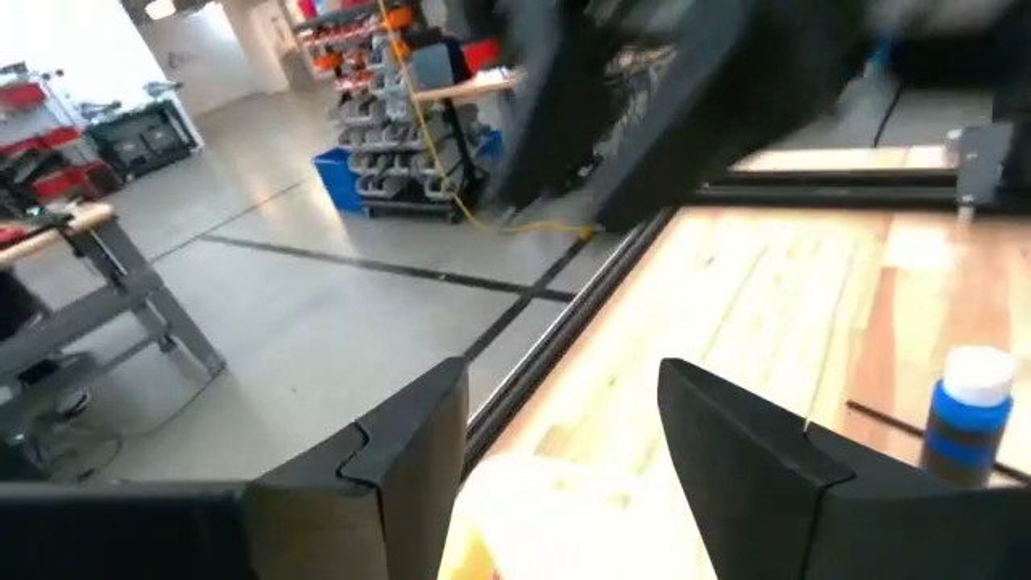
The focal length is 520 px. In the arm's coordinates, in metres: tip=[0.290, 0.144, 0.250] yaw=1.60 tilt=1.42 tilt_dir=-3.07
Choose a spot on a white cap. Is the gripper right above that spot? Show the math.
White cap: pixel (978, 377)
Going straight down, the gripper lands: below the image
Error right in the image ≈ 0.201 m
Error up in the image ≈ 0.134 m
Image right, in the arm's axes = (cos(yaw), sin(yaw)) = (cos(1.60), sin(1.60)) = (-0.029, 1.000)
Image up, in the arm's axes = (-sin(yaw), cos(yaw)) = (-1.000, -0.029)
Move = error right × image right + error up × image up = 0.201 × (-0.029, 1.000) + 0.134 × (-1.000, -0.029) = (-0.140, 0.197) m
Target = tip + move = (0.290, 0.144) + (-0.140, 0.197) = (0.150, 0.341) m
Distance to move = √((-0.140)² + 0.197²) = 0.242 m
Lined up (within 0.02 m)? 0.242 ≥ 0.02, so no
